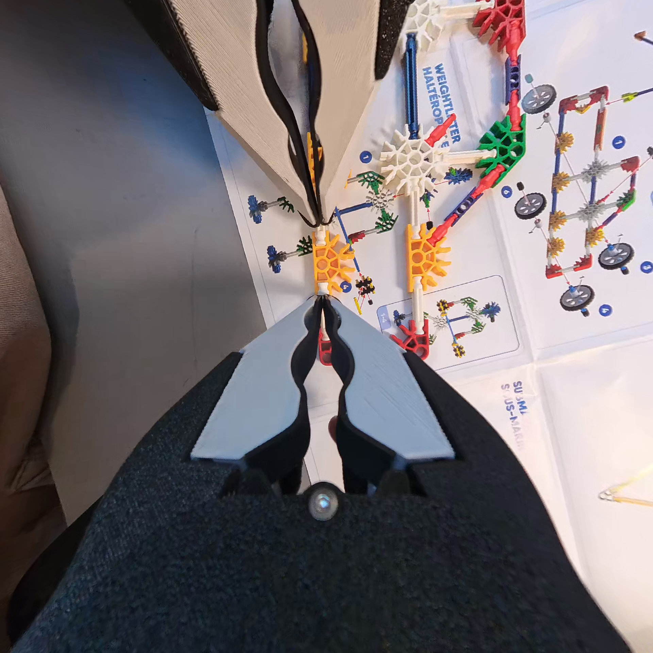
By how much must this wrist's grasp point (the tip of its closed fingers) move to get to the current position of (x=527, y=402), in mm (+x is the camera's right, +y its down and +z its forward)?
(118, 59, 8)

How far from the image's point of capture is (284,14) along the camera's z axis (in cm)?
15.3

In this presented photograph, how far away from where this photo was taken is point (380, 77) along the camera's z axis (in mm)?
93

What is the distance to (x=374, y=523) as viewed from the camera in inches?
1.92

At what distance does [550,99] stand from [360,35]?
13.7 centimetres

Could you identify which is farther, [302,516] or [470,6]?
[470,6]

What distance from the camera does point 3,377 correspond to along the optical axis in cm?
14.3

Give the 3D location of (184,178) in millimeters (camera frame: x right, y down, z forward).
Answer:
(-83, -87, 161)

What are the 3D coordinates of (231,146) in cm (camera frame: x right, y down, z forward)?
(-5.5, -10.4, 15.9)

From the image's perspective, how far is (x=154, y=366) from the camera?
16.8cm

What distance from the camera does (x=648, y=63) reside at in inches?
5.80

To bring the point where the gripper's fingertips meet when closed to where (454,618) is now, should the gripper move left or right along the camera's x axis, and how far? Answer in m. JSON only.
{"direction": "right", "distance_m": 0.018}

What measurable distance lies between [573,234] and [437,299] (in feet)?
0.274

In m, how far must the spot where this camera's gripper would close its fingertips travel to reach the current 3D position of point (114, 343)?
0.133

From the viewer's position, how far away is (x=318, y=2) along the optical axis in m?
0.078

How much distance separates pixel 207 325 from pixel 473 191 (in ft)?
0.556

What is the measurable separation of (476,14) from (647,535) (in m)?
0.309

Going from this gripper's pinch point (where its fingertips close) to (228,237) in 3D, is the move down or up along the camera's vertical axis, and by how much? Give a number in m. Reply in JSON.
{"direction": "up", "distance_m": 0.038}

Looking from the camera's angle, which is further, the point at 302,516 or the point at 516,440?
the point at 516,440

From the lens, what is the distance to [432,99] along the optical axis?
0.505 ft

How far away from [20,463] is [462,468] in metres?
0.247

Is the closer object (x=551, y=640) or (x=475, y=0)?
(x=551, y=640)

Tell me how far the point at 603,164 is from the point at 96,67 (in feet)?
0.962

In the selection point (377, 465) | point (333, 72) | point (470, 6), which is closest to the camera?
point (377, 465)

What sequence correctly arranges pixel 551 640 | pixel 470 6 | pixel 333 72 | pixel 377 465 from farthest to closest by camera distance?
pixel 470 6 → pixel 333 72 → pixel 377 465 → pixel 551 640

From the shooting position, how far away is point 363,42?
85mm

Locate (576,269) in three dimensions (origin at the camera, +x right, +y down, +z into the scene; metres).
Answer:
(0.143, -0.032, 0.156)
